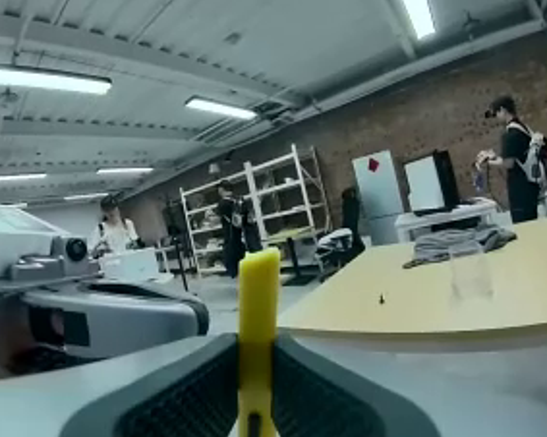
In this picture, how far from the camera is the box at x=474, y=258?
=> about 0.75 meters
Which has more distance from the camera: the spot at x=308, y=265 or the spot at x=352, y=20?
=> the spot at x=308, y=265
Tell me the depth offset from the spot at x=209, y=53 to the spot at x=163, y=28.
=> about -0.65 meters
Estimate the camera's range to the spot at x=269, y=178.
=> about 5.23 meters
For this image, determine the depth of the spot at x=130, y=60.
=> about 2.32 meters
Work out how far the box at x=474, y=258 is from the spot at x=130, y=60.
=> about 2.93 meters
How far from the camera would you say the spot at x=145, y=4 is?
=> about 1.89 meters
